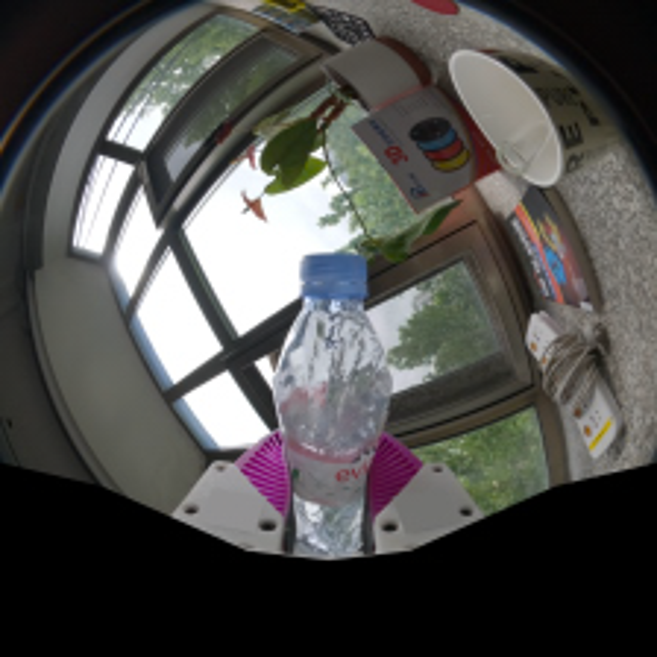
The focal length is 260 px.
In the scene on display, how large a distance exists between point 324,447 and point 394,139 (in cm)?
46.1

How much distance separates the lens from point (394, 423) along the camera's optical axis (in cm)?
85.5

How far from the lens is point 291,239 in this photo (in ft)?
2.803

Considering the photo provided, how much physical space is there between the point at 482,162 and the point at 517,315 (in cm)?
44.8

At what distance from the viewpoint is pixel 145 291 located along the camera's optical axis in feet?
4.391

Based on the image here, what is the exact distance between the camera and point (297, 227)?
83.0 cm

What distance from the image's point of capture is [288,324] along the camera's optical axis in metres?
0.872

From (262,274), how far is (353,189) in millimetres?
465

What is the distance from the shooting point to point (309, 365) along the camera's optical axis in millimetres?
99

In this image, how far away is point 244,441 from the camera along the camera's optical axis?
57.21 inches

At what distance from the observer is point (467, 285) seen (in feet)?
2.189

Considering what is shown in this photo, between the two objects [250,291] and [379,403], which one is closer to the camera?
[379,403]

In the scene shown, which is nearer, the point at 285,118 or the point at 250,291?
the point at 285,118

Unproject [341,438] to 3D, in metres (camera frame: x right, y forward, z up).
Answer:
(0.005, 0.097, -0.045)

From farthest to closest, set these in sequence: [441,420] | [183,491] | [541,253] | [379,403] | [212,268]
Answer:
[183,491] → [212,268] → [441,420] → [541,253] → [379,403]

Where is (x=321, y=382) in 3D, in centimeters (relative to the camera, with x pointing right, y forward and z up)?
(-0.3, 9.6, -2.1)

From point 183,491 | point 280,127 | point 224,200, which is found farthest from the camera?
point 183,491

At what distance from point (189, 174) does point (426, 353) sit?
3.746ft

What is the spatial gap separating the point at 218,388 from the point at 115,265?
1.399m

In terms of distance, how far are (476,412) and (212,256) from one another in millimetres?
1197

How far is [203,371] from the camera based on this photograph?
4.307ft

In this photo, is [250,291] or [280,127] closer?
[280,127]

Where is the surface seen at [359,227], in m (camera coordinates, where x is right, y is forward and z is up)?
(0.095, 0.754, 0.312)
